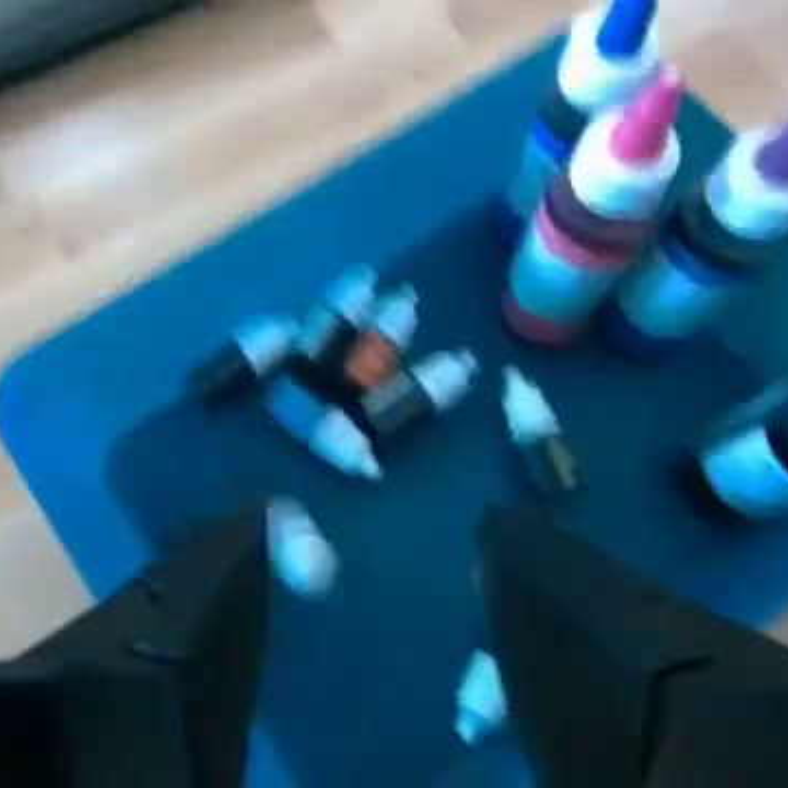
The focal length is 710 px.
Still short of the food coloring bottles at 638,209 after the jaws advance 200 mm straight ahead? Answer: No.
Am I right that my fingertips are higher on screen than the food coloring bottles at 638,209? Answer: No.
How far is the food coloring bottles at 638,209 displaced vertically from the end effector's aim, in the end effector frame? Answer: 38 mm up.
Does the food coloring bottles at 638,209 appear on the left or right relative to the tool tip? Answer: Right.
